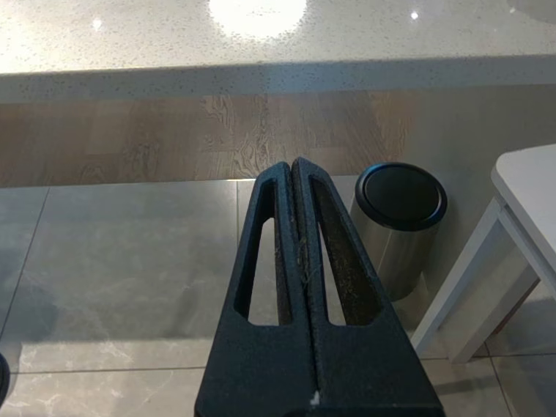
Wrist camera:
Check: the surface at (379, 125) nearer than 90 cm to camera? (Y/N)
N.

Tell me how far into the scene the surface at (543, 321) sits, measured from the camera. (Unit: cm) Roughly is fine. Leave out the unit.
120

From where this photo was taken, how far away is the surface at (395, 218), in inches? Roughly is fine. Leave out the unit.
40

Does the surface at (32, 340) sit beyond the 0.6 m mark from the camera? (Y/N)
Y.

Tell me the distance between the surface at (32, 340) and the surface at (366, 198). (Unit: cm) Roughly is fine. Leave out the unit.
86

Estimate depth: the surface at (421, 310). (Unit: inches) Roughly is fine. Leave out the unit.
47

